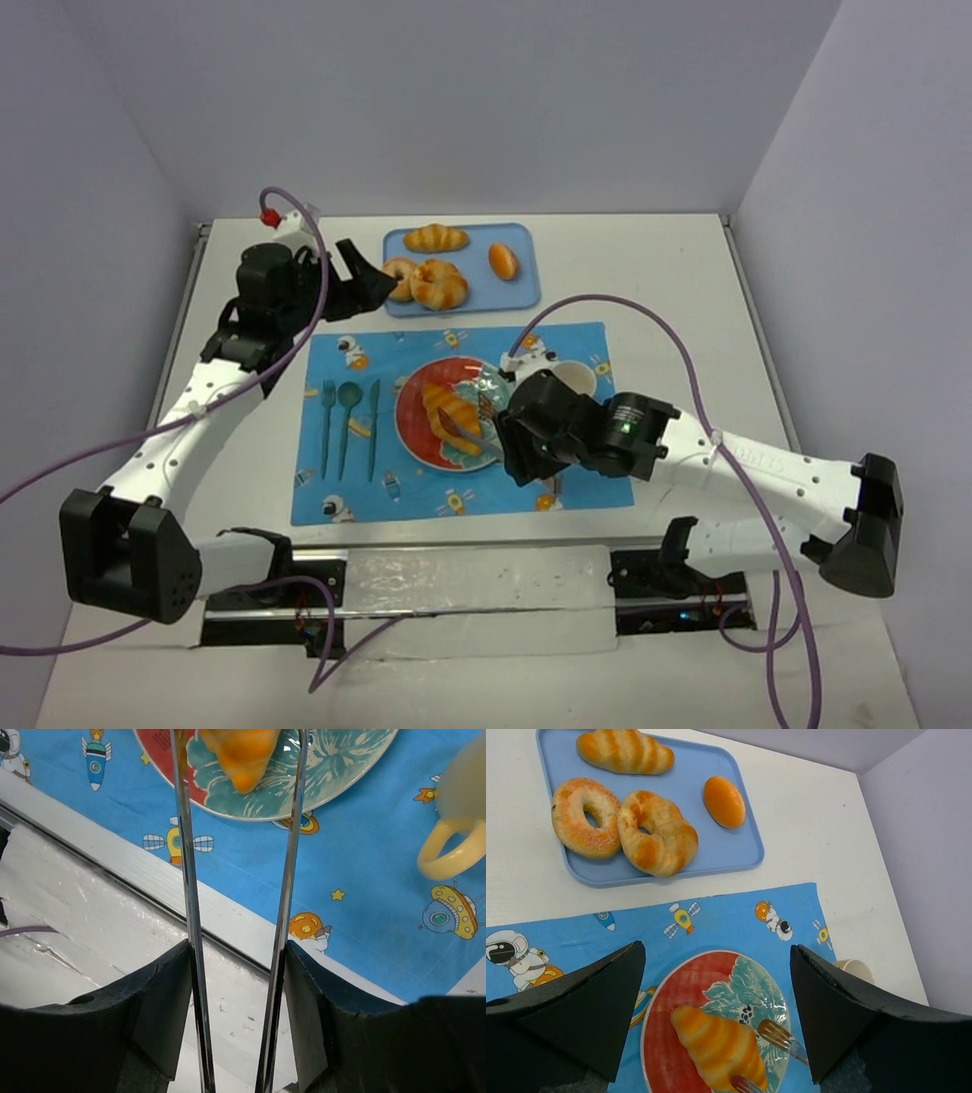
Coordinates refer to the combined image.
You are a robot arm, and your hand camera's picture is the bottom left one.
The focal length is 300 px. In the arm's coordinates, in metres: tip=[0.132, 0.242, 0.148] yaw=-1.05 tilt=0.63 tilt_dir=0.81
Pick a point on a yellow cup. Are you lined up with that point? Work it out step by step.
Yellow cup: pixel (455, 812)
Going straight down, the gripper lands at: (275, 890)
Error right in the image: about 0.123 m
Error up in the image: about 0.067 m
Image right, in the arm's axes = (cos(yaw), sin(yaw)) = (cos(-1.05), sin(-1.05)) = (0.498, -0.867)
Image up, in the arm's axes = (-sin(yaw), cos(yaw)) = (0.867, 0.498)
Move = error right * image right + error up * image up = 0.123 * (0.498, -0.867) + 0.067 * (0.867, 0.498) = (0.119, -0.073) m
Goal = tip + move = (0.132, 0.242) + (0.119, -0.073) = (0.251, 0.169) m
Length of the move = sqrt(0.119^2 + (-0.073)^2) = 0.140 m
Lined up (within 0.02 m)? 0.140 >= 0.02, so no
